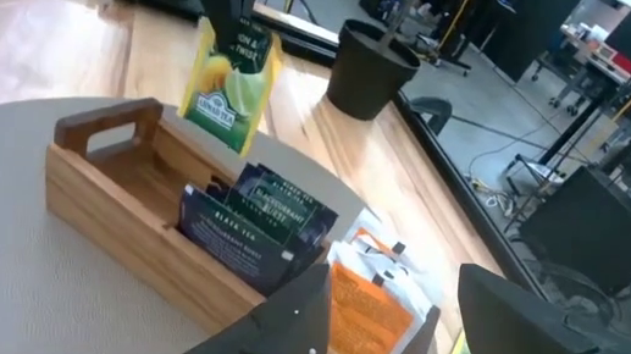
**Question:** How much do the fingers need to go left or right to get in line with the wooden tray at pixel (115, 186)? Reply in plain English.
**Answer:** Roughly 0.151m to the left.

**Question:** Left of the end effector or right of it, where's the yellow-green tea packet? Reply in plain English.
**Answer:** The yellow-green tea packet? left.

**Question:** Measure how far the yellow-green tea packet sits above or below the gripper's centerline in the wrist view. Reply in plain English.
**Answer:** It's 0.049m up.

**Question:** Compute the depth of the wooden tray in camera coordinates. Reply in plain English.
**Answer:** Looks like 0.223m.

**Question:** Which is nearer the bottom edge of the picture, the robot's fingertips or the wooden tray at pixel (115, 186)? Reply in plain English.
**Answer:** The robot's fingertips are nearer the bottom of the picture than the wooden tray at pixel (115, 186).

